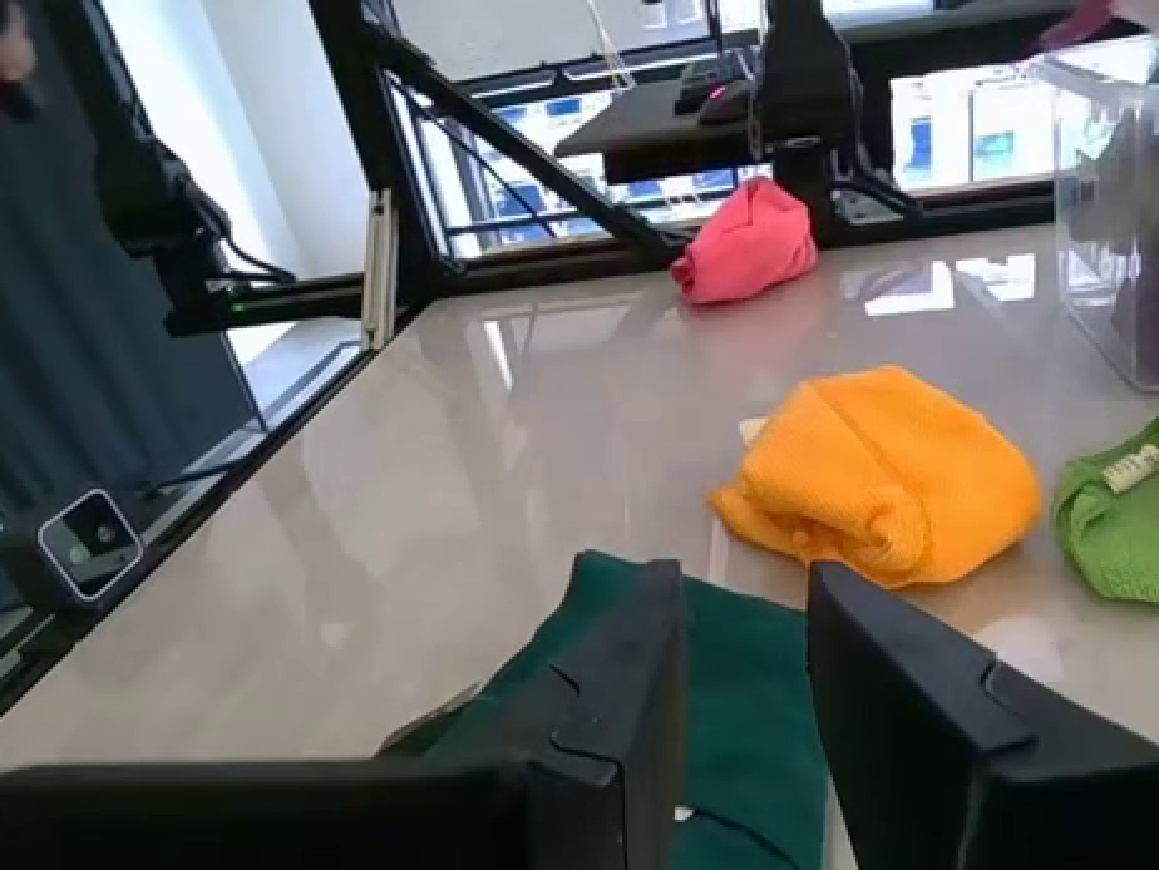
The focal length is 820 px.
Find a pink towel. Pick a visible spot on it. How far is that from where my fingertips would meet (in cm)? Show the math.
Where the fingertips would meet: at (747, 593), depth ≈ 10.9 cm
Pink towel: at (748, 251), depth ≈ 64.2 cm
Forward = object depth − fingertip depth = 64.2 − 10.9 = 53.3 cm
Right of the fingertips ≈ 5.3 cm
Down from the fingertips ≈ -17.8 cm
Straight-line distance = √(forward² + right² + down²) = √(53.3² + 5.3² + (-17.8)²) = 56.4 cm
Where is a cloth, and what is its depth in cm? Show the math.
Position in the image: (881, 485)
Edge pixels: (776, 413), (980, 564)
Span in pixels = √((980 − 776)² + (564 − 413)²) = 254 px
True span ≈ 10.3 cm
Depth = focal length × true span / span in pixels = 820 × 10.3 / 254 = 33.3 cm
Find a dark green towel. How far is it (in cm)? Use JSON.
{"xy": [748, 848], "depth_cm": 22.7}
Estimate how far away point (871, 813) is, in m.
0.081
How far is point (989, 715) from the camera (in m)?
0.064
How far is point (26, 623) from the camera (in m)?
0.406
